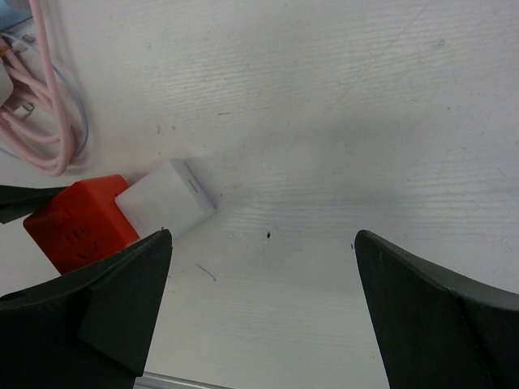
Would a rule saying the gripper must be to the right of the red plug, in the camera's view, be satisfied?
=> Yes.
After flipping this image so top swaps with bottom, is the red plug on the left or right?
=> Left.
